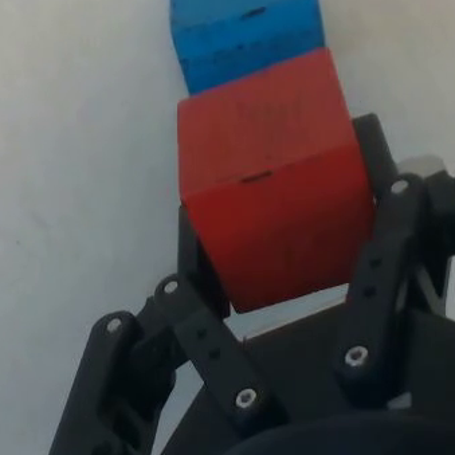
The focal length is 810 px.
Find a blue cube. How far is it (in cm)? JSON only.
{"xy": [240, 27], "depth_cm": 27.2}
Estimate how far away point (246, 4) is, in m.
0.27
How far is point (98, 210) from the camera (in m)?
0.38
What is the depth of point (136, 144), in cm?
35.8
